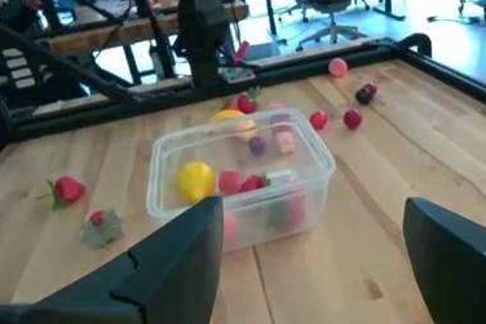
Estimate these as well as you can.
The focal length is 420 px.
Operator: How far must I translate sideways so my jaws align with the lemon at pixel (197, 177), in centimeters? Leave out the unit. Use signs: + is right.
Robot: -10.6
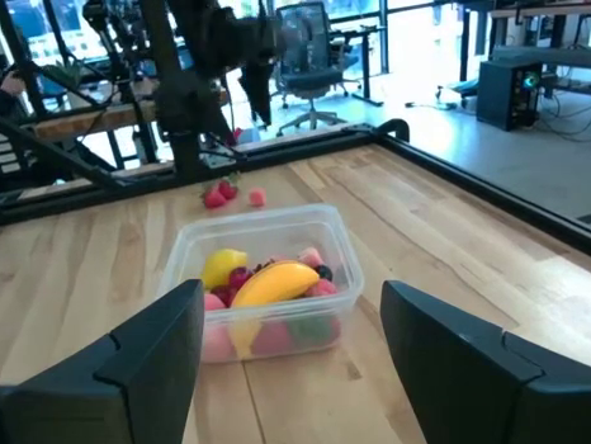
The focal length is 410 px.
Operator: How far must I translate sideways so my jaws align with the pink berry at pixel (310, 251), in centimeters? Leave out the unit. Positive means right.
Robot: 3.4
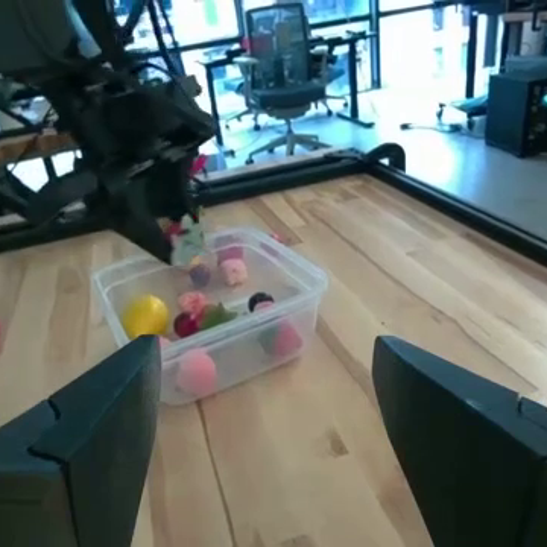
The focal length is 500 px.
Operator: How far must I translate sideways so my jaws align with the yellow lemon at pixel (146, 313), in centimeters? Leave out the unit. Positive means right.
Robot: -8.8
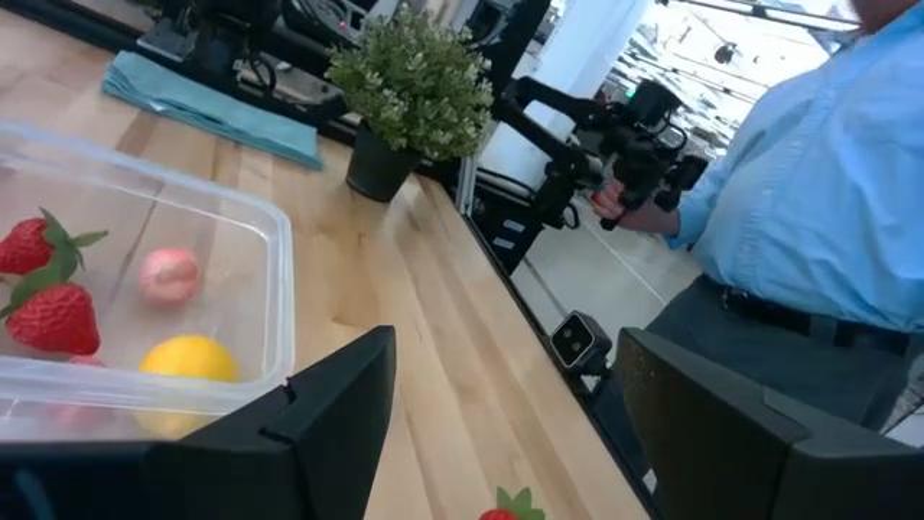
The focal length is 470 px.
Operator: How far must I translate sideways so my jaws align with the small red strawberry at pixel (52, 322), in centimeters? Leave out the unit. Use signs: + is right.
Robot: -20.2
